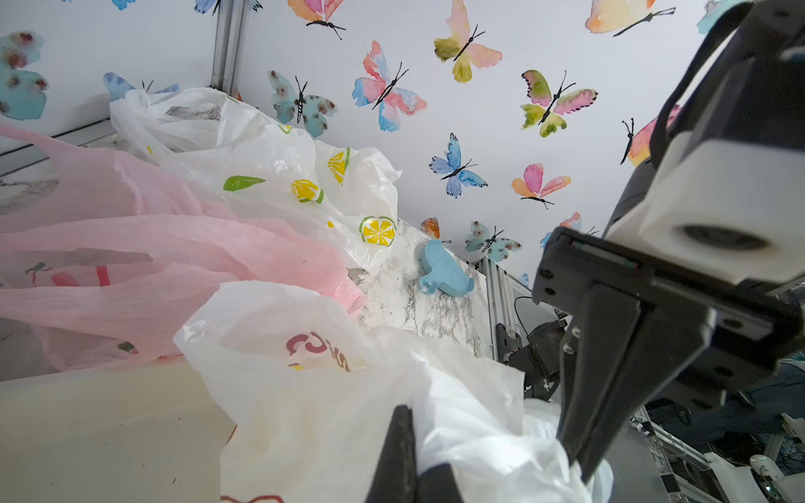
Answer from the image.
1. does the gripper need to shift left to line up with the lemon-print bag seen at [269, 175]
yes
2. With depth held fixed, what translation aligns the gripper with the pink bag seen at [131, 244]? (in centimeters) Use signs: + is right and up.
-18.4, 1.0
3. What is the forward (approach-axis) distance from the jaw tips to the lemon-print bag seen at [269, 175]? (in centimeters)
34.1
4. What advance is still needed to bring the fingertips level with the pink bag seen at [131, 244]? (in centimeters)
11.0
